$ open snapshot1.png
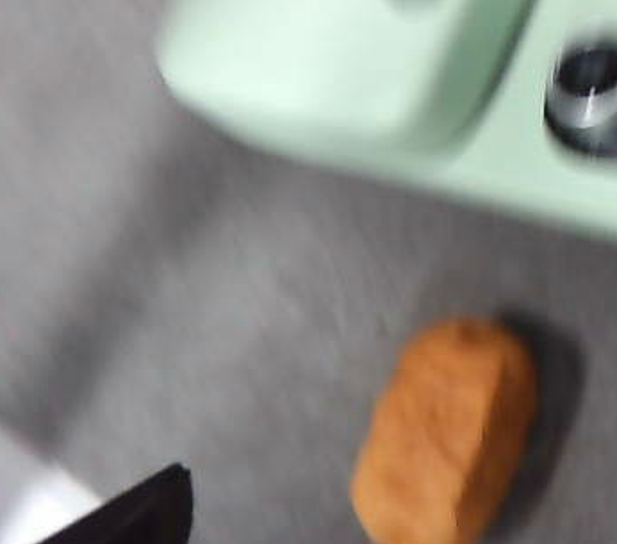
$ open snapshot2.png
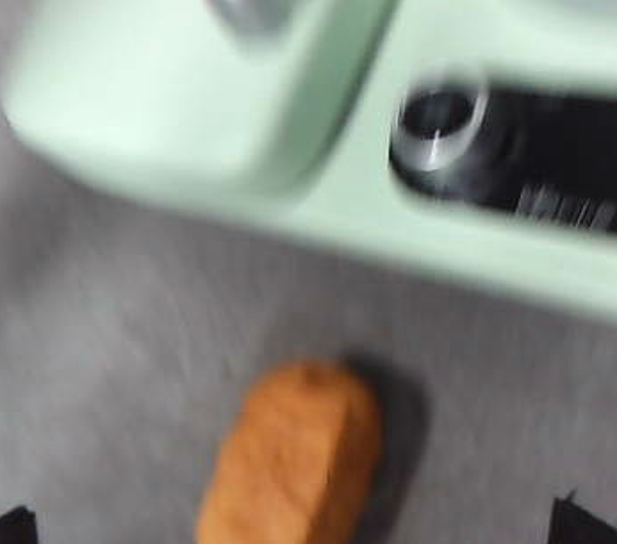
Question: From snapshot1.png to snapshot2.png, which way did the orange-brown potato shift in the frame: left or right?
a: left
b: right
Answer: a

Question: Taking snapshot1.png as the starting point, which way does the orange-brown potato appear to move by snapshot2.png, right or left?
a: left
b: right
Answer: a

